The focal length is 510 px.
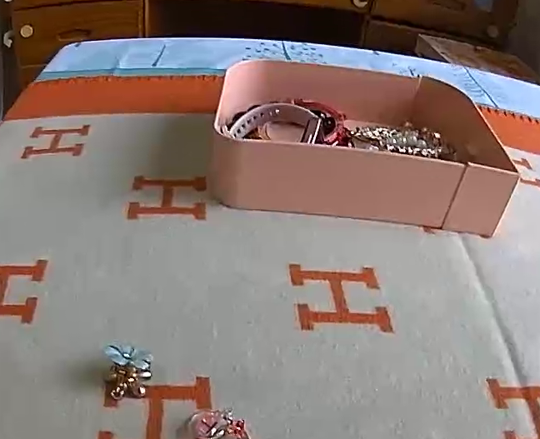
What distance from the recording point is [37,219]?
28.3 cm

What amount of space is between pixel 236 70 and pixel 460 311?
0.221 metres

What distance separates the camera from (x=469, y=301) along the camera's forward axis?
0.847 feet

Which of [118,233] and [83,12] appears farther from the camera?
[83,12]

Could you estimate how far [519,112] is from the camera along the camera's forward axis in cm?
48.1

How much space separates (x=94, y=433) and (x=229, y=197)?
0.512 ft

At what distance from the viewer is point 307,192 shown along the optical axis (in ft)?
0.959

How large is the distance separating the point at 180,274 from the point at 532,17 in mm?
1136

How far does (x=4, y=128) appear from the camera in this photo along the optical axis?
14.61 inches

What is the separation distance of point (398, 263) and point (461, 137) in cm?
13.2

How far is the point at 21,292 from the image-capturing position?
239 mm

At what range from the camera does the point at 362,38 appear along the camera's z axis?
1148mm

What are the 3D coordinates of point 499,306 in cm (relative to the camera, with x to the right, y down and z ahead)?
(12.5, 4.2, 25.8)

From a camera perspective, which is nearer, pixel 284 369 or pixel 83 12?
pixel 284 369

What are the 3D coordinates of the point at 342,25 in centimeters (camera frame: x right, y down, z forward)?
(17.1, -49.3, 121.3)

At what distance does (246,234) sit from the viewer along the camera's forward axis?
0.926 feet

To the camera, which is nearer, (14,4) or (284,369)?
(284,369)

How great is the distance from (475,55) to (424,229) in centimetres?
80.1

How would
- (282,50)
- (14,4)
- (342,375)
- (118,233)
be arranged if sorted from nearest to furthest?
(342,375) < (118,233) < (282,50) < (14,4)

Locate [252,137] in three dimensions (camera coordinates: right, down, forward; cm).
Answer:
(-1.1, -5.6, 34.1)

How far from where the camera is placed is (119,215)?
0.289 m

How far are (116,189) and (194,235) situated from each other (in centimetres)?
6.8

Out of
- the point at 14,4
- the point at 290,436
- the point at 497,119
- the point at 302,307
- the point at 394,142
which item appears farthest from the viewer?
the point at 14,4
